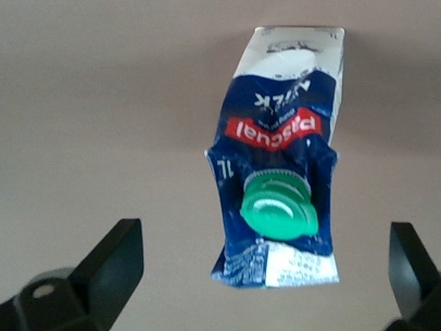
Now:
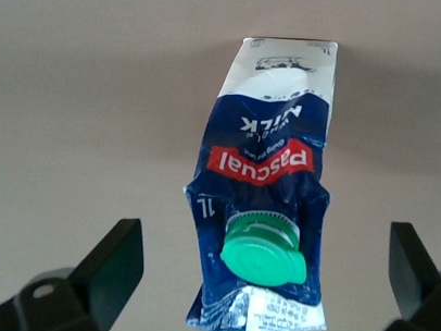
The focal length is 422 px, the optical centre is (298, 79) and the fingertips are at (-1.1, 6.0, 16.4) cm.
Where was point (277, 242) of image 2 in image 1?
[291, 196]
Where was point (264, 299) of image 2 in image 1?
[281, 254]
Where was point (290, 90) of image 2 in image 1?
[299, 69]
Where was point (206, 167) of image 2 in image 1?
[225, 134]
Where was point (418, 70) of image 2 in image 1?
[423, 54]
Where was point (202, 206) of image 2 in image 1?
[222, 168]
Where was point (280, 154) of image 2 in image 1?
[291, 121]
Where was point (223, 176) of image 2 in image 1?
[240, 142]
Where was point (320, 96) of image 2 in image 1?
[328, 73]
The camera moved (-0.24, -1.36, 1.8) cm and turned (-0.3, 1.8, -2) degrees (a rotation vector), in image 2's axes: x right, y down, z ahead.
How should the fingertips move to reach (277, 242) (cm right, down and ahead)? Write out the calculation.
In image 1: (291, 196)
Lens distortion: small
Without the rotation = (291, 196) rotated by (0.3, -1.8, 2) degrees = (274, 193)
Parallax in y = 193 - 242 = -49 px
Pixels from centre = 193 - 79 = 114 px
Depth = (focal length · move down - pixels from centre · move ahead) / parallax = (422 · (-1.36) - 114 · 1.8) / (-49) = (-573.92 - 205.2) / (-49) = -779.12 / (-49) = 15.9 cm
Right of the camera = (x - centre x) · depth / focal length = (277 - 298) · 15.9 / 422 = -0.8 cm
Down from the camera = (y - centre y) · depth / focal length = (242 - 79) · 15.9 / 422 = 6.1 cm
From the fingertips = (right, down, depth) - fingertips = (-0.8, 6.1, 15.9) - (-1.1, 6.0, 16.4) = (0.3, 0.1, -0.5) cm
Between the fingers? yes
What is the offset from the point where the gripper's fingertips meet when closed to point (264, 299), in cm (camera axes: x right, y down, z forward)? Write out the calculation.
In image 1: (281, 254)
Lens distortion: small
Without the rotation = (281, 254) rotated by (0.3, -1.8, 2) degrees = (262, 251)
Parallax in y = 251 - 299 = -48 px
Pixels from centre = 251 - 79 = 172 px
Depth = (focal length · move down - pixels from centre · move ahead) / parallax = (422 · (-1.36) - 172 · 1.8) / (-48) = (-573.92 - 309.6) / (-48) = -883.52 / (-48) = 18.4 cm
Right of the camera = (x - centre x) · depth / focal length = (264 - 298) · 18.4 / 422 = -1.5 cm
Down from the camera = (y - centre y) · depth / focal length = (299 - 79) · 18.4 / 422 = 9.6 cm
From the fingertips = (right, down, depth) - fingertips = (-1.5, 9.6, 18.4) - (-1.1, 6.0, 16.4) = (-0.4, 3.6, 2.0) cm
Between the fingers? no
